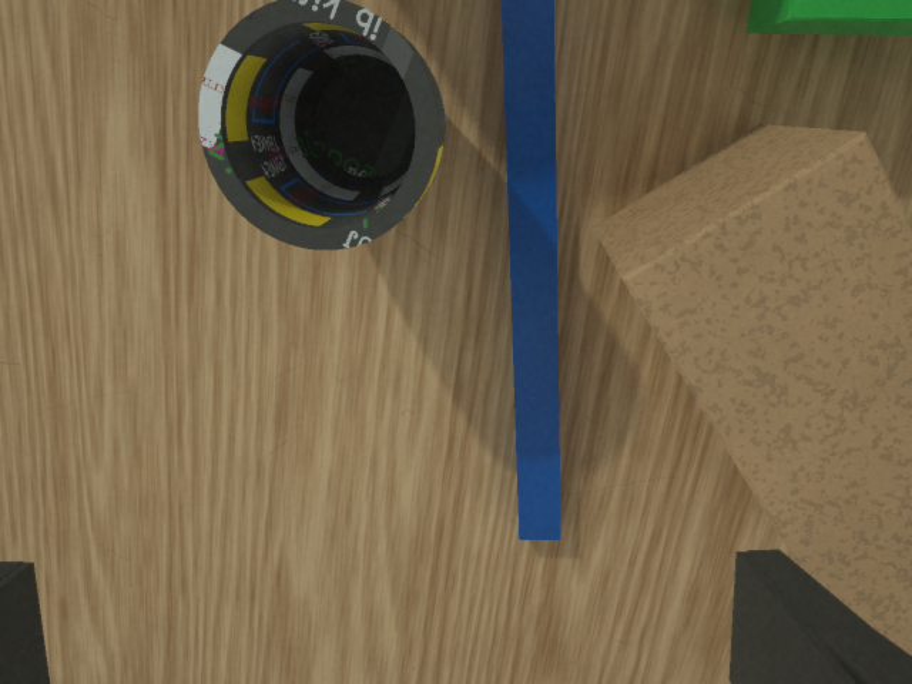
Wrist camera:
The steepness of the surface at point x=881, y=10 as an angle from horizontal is 1 degree.
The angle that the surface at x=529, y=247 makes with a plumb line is 90 degrees.
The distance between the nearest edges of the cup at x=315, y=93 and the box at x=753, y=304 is 4.0 centimeters.
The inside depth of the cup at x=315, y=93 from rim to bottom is 4.4 centimeters.
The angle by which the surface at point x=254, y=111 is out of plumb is 4 degrees.
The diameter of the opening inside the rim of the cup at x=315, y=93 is 3.7 centimeters.
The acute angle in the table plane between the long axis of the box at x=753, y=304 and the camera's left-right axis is 56 degrees.
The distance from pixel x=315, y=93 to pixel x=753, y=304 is 11.1 centimeters.
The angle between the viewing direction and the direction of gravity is 19 degrees.
